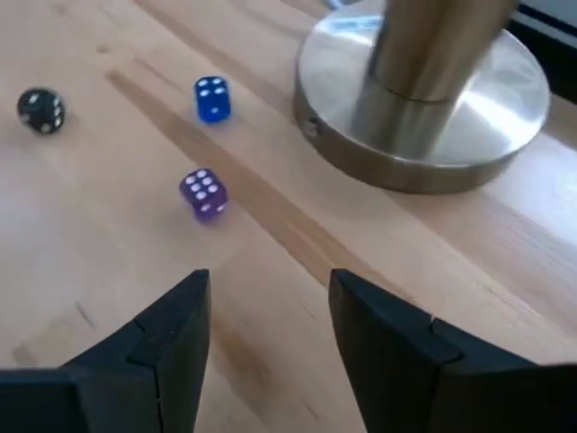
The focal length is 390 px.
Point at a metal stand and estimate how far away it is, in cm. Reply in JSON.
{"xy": [421, 108], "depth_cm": 15.0}
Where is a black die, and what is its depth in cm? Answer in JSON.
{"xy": [40, 104], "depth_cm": 16.2}
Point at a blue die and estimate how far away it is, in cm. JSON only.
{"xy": [210, 88], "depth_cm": 16.3}
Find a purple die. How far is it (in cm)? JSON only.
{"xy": [202, 188], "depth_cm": 14.0}
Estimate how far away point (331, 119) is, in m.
0.152
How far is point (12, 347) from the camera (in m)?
0.126
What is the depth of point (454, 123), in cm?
14.9
